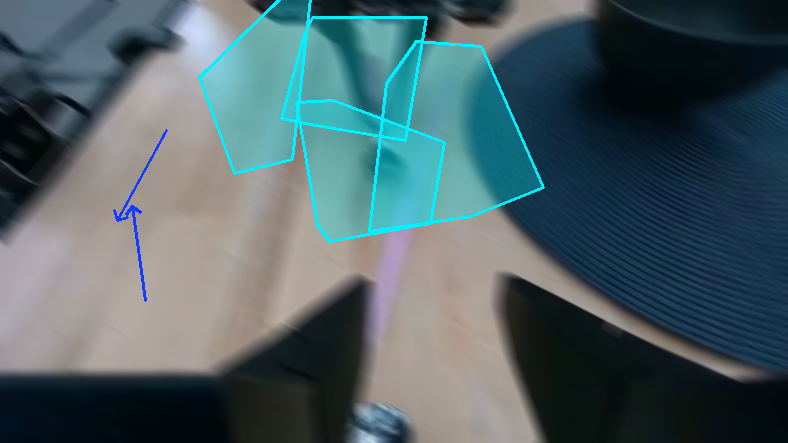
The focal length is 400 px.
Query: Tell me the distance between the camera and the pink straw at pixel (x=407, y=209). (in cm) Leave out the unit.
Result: 26.2
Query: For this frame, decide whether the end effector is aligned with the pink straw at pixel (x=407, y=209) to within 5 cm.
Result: yep
